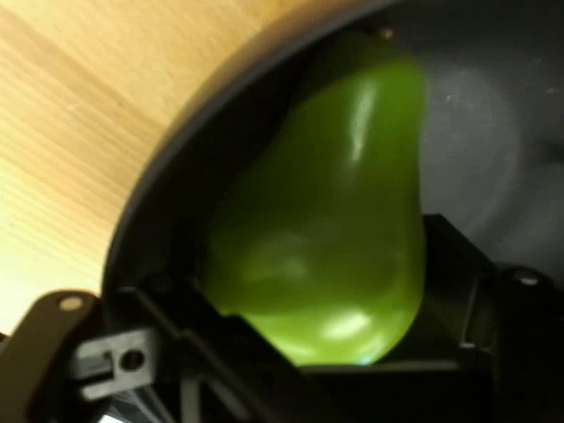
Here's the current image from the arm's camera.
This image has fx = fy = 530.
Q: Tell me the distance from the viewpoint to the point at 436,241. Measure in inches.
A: 5.9 inches
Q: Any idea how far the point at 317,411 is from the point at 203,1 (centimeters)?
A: 11.1 centimeters
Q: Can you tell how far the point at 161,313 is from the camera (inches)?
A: 4.1 inches
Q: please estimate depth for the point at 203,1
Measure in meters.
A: 0.142 meters
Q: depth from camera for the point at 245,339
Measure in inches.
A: 3.6 inches
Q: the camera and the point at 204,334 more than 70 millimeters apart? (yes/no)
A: yes
